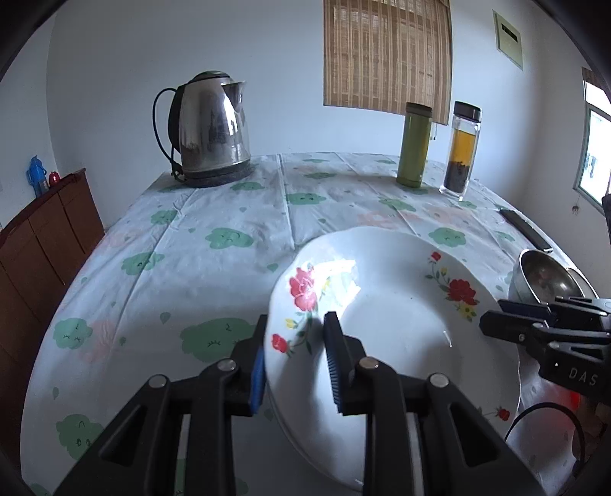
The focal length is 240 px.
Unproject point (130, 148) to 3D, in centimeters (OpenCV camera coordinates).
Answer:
(-136.7, -91.8, 137.2)

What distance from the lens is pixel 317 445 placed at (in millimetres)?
74

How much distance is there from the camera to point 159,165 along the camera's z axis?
153.0cm

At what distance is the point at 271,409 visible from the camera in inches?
5.12

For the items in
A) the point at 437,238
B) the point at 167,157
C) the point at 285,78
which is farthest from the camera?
the point at 285,78

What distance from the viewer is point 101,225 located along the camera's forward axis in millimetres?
1686

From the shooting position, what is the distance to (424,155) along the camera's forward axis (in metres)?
0.409

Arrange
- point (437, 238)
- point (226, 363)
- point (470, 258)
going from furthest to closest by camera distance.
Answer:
point (437, 238)
point (470, 258)
point (226, 363)

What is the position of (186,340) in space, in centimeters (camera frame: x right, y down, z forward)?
(-9.2, 6.6, 16.9)

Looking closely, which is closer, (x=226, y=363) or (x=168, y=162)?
(x=226, y=363)

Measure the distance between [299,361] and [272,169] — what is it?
0.473 meters

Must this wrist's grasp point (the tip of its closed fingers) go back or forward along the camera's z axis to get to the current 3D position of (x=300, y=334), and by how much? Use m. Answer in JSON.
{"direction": "back", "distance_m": 0.019}

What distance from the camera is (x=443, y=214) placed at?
34.8cm

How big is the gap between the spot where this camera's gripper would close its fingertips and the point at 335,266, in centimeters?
4.8

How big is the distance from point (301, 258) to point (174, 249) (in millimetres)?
205

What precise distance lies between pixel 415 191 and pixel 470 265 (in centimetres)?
23.8

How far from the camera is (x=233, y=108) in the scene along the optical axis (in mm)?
382

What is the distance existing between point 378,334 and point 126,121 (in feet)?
6.971

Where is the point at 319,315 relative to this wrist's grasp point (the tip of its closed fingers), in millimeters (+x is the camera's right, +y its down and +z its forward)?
(13, -3, 3)

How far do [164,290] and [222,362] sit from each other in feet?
0.567

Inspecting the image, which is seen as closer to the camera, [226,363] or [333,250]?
[226,363]

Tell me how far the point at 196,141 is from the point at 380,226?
386mm

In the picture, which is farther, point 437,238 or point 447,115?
point 447,115

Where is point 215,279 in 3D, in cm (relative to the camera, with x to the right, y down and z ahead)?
(-8.4, 1.9, 22.7)

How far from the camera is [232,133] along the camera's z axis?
16.40 inches

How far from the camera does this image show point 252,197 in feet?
1.239

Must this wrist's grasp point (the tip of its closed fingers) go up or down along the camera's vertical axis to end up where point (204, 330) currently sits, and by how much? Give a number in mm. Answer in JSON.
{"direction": "down", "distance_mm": 23}
